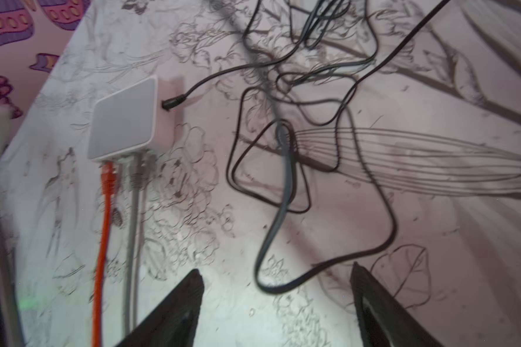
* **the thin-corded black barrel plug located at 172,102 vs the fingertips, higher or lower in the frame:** higher
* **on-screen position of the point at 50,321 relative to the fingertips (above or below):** below
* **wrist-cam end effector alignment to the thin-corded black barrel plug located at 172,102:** 0.097 m to the left / 0.053 m up
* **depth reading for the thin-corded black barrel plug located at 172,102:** 0.191 m
